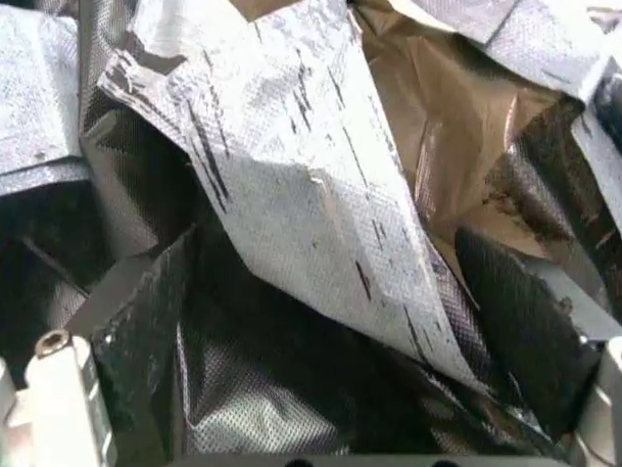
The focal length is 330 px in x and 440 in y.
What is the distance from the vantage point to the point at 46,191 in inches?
4.69

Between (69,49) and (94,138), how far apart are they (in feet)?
0.11

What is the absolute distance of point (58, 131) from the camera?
12.0cm

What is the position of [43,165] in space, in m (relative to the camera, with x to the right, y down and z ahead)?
(-0.095, -0.018, 0.116)

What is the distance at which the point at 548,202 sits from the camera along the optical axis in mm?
120

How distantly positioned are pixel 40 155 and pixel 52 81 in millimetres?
24

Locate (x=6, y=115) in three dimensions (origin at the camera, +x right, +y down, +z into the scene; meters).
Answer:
(-0.107, -0.031, 0.114)

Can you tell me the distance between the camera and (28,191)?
114 mm

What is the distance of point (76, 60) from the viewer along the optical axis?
129mm

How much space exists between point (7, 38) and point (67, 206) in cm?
4.9

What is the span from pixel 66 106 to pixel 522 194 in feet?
0.56

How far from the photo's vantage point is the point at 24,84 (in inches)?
4.68

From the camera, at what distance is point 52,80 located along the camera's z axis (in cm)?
12.3

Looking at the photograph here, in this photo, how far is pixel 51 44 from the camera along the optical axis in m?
0.13

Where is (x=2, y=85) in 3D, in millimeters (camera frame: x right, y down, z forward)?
(-110, -40, 116)

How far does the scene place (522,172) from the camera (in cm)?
12.0
